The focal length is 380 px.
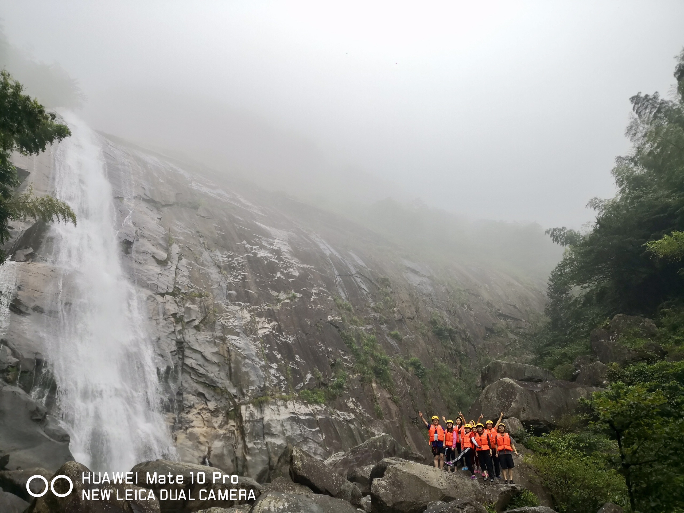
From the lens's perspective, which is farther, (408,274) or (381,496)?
(408,274)

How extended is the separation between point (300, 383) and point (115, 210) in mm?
16558

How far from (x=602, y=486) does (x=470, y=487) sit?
264cm

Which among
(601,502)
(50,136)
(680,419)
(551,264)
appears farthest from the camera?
(551,264)

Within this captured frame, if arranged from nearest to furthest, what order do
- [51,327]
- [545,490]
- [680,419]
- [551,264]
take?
[680,419], [545,490], [51,327], [551,264]

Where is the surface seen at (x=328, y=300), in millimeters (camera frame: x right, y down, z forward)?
(-987, 3154, 27016)

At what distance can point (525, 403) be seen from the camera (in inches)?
523

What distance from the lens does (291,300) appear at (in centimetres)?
2495

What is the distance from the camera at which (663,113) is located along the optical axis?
64.0 ft

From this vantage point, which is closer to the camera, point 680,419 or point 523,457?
point 680,419

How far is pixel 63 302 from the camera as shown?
16750 millimetres

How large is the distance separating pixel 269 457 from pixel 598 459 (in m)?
12.4

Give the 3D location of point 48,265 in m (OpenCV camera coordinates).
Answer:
(-13.84, 0.41, 17.73)

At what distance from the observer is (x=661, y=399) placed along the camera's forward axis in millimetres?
4695

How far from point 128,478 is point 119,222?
62.8ft

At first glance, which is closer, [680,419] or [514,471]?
[680,419]

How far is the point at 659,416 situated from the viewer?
4.75m

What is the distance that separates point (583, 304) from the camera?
78.2 feet

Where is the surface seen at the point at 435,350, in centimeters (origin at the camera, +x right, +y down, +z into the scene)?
(713, 719, 2881)

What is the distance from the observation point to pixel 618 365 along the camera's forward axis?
13.2m

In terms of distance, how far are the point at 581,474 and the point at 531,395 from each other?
5.74 m

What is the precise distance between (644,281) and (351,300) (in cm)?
1765

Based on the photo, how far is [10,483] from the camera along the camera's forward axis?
8062mm
